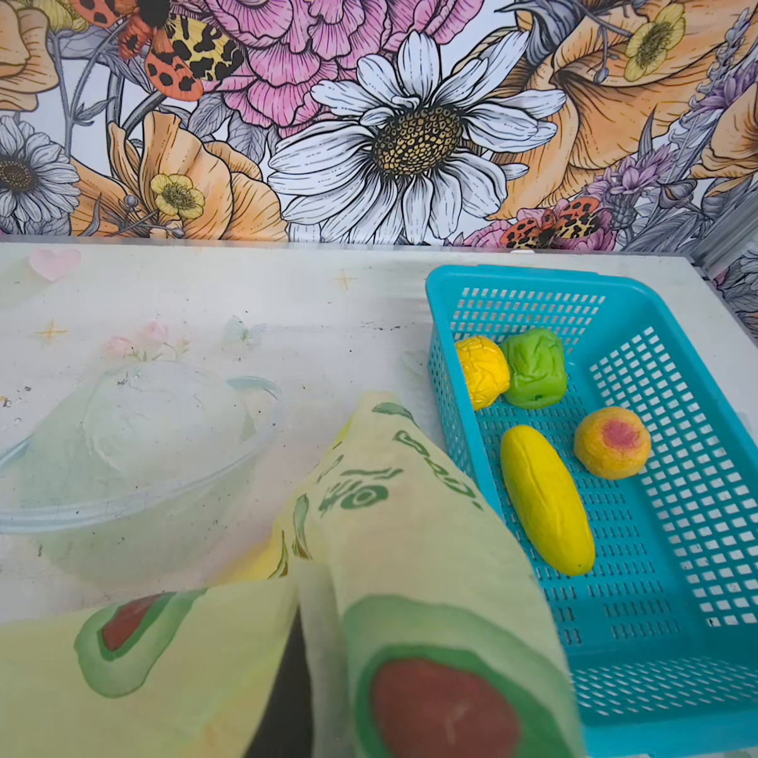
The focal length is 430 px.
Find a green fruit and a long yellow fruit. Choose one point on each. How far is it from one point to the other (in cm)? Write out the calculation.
Green fruit: pixel (534, 351), depth ≈ 43.4 cm
Long yellow fruit: pixel (542, 491), depth ≈ 36.8 cm
Offset across the image ≈ 11.8 cm
Depth offset = 43.4 - 36.8 = 6.6 cm
Distance = sqrt(offset across the image^2 + depth offset^2) = sqrt(11.8^2 + 6.6^2) = 13.5 cm
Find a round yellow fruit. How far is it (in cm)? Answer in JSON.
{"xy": [484, 364], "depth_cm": 41.3}
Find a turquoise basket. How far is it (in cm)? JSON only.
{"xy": [724, 651], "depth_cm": 35.0}
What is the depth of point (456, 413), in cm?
36.6
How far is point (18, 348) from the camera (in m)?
0.42
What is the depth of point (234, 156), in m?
0.48
